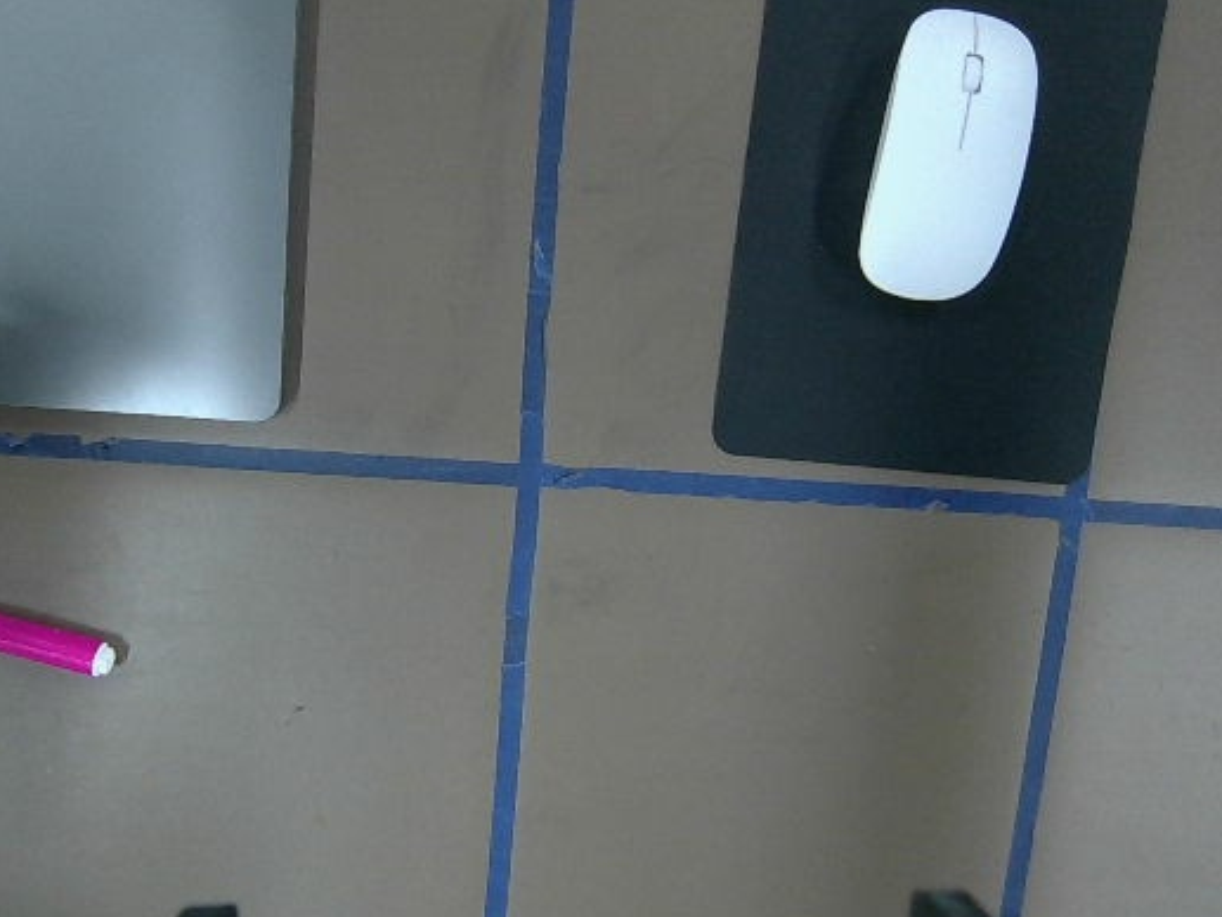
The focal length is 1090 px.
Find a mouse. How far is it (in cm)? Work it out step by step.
Pixel: (958, 126)
Edge pixels: (919, 299), (983, 13)
Span in the image = sqrt((983 - 919)^2 + (299 - 13)^2) = 293 px
True span: about 11.2 cm
Depth = focal length * true span / span in the image = 1090 * 11.2 / 293 = 41.7 cm
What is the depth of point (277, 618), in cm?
47.7
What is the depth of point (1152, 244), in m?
0.461
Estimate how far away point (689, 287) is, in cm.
45.9
